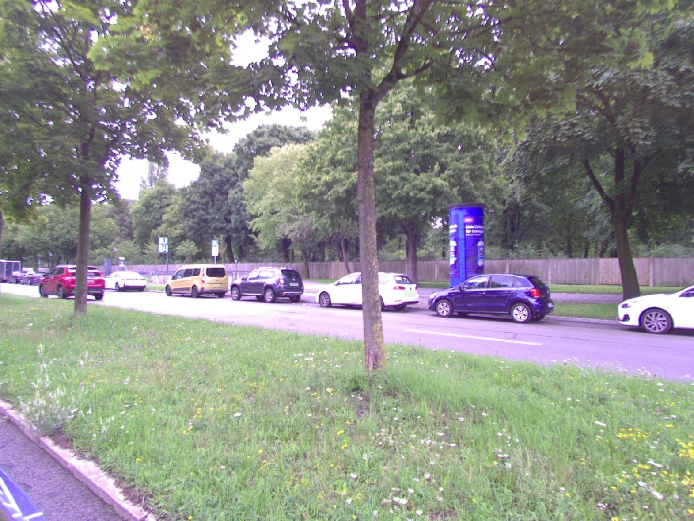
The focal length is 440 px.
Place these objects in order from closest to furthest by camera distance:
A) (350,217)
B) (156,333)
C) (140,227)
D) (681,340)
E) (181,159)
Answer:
1. (156,333)
2. (681,340)
3. (181,159)
4. (350,217)
5. (140,227)

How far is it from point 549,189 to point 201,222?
54.1 meters

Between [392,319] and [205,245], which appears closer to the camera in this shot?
[392,319]

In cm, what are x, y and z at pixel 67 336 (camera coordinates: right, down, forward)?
(-517, 137, 817)

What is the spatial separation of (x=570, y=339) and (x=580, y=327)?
328 centimetres

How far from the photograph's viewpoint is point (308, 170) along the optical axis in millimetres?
25078

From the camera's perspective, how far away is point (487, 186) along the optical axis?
2364 cm

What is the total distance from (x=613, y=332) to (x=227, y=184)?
6161 cm

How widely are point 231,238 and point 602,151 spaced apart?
65.9 m

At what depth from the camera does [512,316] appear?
1318cm

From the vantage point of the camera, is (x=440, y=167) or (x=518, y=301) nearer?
(x=518, y=301)

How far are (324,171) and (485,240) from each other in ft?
31.8

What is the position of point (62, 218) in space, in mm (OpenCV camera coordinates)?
(-39938, -5763, 61824)

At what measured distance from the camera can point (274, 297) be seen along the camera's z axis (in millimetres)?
20486

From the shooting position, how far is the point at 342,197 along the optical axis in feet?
73.8

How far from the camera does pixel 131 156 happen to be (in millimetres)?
11861

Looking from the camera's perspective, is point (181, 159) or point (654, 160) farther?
point (654, 160)

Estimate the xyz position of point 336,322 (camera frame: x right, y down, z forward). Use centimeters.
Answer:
(-28, 169, 1245)

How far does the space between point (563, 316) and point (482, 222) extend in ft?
16.4

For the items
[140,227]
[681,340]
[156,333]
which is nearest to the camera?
[156,333]

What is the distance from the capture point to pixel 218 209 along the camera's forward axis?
6282 centimetres

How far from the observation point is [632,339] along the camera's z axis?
9730 mm

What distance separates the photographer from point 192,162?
1252 cm
